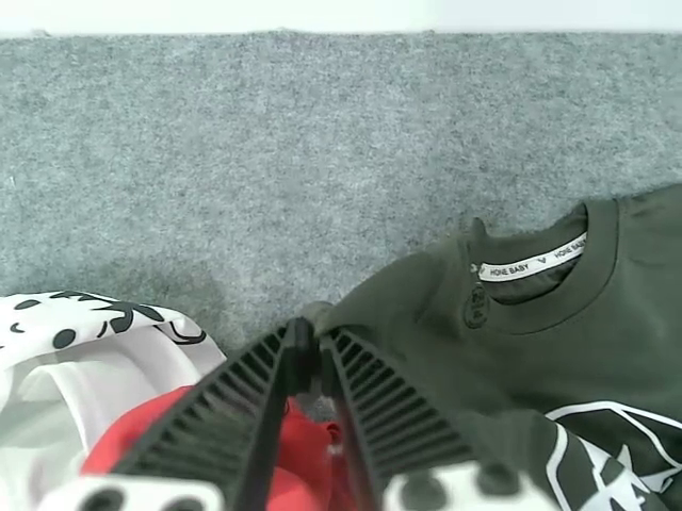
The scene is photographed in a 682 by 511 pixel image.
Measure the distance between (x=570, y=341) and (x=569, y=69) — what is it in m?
0.202

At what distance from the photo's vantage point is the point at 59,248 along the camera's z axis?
320 mm

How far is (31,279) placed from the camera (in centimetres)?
31.5

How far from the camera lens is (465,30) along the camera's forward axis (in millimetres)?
352

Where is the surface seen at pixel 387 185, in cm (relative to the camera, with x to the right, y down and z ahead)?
(3.3, -4.7, 32.3)

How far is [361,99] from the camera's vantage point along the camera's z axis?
13.41 inches

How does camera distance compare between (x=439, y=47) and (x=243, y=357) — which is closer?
(x=243, y=357)

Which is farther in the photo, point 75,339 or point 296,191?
point 296,191

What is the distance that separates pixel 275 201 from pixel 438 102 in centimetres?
13.4

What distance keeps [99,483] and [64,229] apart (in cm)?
29.6

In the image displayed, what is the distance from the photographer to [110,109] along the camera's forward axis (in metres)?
0.346

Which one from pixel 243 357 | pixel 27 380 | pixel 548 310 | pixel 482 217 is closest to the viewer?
pixel 243 357

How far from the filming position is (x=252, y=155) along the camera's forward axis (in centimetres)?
33.2

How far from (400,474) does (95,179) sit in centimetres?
32.2

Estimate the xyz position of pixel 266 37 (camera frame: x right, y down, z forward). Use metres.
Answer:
(-0.053, -0.161, 0.357)

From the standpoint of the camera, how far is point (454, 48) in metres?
0.349

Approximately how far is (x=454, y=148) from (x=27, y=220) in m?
0.293

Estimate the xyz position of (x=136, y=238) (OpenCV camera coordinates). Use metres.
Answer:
(-0.134, -0.011, 0.320)

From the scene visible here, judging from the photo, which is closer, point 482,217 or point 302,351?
point 302,351

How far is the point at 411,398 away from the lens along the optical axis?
0.315ft

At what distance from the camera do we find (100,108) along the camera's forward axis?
1.138 feet

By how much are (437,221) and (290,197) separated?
9.9 cm

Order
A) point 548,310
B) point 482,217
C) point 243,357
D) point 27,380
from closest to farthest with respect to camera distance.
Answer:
point 243,357 < point 27,380 < point 548,310 < point 482,217
